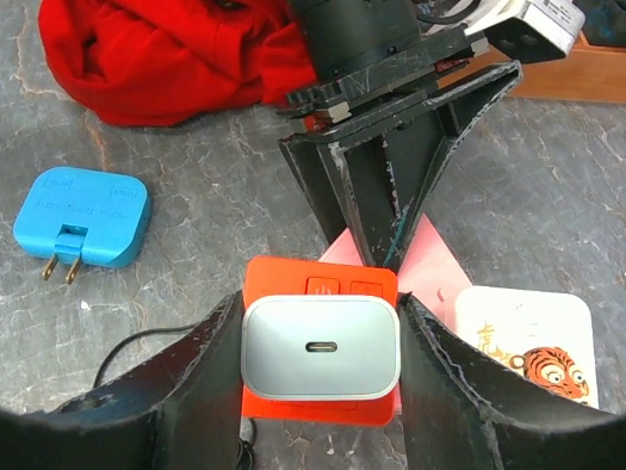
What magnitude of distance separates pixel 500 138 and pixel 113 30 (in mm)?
277

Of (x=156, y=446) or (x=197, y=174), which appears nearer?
(x=156, y=446)

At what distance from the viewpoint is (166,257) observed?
302 mm

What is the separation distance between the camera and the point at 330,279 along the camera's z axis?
186 mm

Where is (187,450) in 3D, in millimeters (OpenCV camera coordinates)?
(-19, 33, 79)

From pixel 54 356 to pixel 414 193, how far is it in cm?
19.9

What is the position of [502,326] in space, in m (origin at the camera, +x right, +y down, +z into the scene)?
(0.074, 0.036, 0.198)

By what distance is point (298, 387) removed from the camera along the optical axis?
5.22 inches

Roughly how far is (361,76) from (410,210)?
0.219ft

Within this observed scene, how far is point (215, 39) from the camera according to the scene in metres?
0.332

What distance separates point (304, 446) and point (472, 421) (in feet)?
0.670

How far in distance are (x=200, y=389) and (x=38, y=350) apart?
219 millimetres

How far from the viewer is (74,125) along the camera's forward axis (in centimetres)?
34.6

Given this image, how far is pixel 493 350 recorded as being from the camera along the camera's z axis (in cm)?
19.4

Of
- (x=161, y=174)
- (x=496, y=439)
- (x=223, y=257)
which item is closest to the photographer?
(x=496, y=439)

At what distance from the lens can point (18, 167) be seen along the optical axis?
12.76 inches

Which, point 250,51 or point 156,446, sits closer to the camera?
point 156,446

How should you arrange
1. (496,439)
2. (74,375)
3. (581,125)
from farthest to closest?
(581,125) > (74,375) > (496,439)

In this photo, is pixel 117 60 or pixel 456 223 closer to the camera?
pixel 117 60

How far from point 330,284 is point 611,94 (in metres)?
0.353

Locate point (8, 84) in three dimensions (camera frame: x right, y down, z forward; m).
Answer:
(-0.208, -0.103, 0.360)

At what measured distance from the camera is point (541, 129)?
39.4cm

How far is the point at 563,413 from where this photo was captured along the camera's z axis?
2.54 inches
